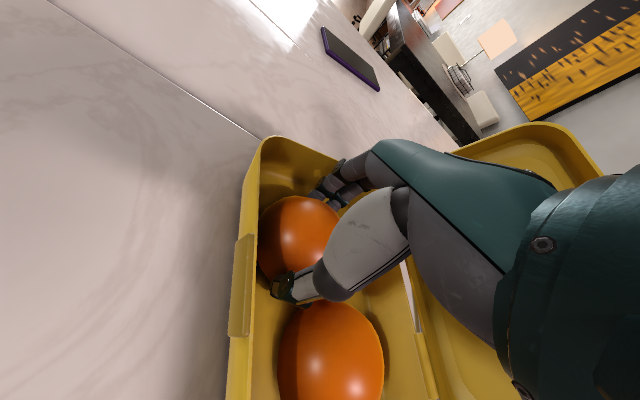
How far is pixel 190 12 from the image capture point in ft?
0.729

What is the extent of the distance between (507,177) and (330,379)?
13.2 centimetres

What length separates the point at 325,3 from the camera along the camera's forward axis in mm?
499

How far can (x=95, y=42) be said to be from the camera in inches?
6.03

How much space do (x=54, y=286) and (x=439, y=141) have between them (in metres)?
0.751

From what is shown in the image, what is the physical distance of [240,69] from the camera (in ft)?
0.771

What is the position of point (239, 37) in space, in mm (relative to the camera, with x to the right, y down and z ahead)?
(-92, -185, 255)

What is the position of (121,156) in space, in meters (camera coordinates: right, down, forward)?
(-0.120, -0.026, 0.136)

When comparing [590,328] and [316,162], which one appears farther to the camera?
[316,162]

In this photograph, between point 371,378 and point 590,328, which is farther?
point 371,378

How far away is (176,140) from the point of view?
16.1 cm

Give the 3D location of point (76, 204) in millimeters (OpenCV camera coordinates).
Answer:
(-125, 2, 115)

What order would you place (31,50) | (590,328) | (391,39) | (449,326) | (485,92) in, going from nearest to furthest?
(590,328)
(31,50)
(449,326)
(391,39)
(485,92)

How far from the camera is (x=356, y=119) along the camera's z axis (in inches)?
14.26

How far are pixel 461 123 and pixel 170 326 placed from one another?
1.561 meters

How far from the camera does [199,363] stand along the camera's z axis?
12.1cm

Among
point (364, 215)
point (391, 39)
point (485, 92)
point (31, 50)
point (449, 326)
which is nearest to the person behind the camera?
point (364, 215)

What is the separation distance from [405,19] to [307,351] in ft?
5.987

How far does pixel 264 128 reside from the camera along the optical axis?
0.222 m

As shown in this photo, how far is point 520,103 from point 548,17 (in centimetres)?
87.2

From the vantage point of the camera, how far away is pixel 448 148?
68.8 cm

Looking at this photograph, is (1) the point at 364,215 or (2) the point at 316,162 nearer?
(1) the point at 364,215

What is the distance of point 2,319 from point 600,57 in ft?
7.537
